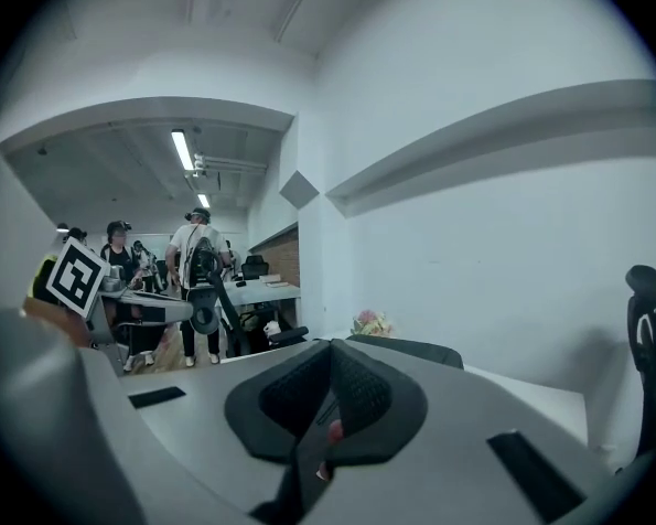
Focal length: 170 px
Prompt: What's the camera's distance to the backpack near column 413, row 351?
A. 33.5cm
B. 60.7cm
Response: A.

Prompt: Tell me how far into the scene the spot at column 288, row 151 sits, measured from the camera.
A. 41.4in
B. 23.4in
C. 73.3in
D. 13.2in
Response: A.

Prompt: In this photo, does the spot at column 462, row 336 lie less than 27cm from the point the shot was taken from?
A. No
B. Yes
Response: A.

